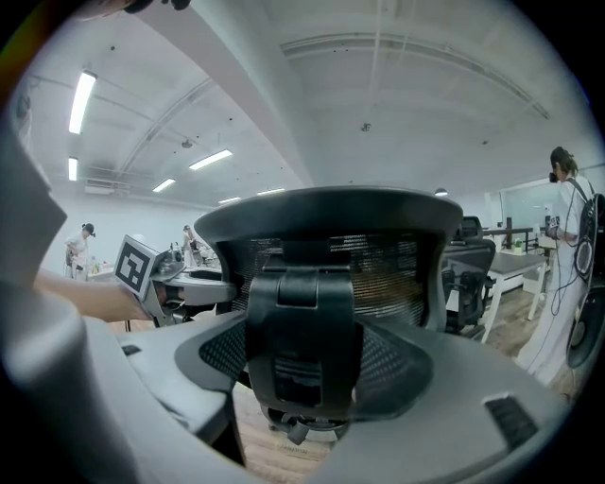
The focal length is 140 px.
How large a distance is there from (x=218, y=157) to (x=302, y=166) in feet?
5.682

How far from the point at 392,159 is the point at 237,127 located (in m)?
4.414

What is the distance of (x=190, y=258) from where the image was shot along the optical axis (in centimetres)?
368.2

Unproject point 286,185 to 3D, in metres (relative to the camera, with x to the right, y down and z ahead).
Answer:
(-0.666, -2.402, 5.939)

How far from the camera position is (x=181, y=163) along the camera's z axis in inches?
120.87

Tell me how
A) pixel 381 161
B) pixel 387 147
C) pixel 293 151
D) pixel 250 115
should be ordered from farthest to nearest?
pixel 381 161 > pixel 387 147 > pixel 293 151 > pixel 250 115

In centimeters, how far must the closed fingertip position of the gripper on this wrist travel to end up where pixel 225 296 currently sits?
13.3

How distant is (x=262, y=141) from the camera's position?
3055 millimetres

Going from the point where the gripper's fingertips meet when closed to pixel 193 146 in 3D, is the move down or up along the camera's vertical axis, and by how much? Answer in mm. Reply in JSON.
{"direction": "up", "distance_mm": 2372}

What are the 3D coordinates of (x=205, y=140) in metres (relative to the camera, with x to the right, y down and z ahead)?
(-2.260, -2.355, 2.535)

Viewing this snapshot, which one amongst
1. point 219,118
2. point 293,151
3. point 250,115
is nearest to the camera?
point 250,115

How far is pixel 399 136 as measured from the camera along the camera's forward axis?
8.684 ft

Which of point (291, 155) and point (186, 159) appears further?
point (186, 159)

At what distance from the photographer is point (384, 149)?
328.9cm

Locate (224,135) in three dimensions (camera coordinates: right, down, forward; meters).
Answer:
(-1.770, -2.401, 2.566)

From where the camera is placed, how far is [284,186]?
5993mm

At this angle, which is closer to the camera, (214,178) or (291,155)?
(291,155)

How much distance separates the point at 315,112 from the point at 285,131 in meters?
1.686

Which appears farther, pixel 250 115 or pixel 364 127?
pixel 364 127

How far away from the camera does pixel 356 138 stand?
2.924 m

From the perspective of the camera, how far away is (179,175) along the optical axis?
11.841 ft

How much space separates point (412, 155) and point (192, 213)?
851.7cm

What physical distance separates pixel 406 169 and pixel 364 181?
174.3 centimetres

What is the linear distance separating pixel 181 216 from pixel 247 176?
10.750 ft

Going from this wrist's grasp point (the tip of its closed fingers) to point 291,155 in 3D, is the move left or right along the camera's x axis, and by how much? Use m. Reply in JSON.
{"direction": "left", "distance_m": 0.131}

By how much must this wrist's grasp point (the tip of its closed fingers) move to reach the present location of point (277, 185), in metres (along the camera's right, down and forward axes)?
(-1.081, -2.478, 5.864)

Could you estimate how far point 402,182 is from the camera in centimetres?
515.9
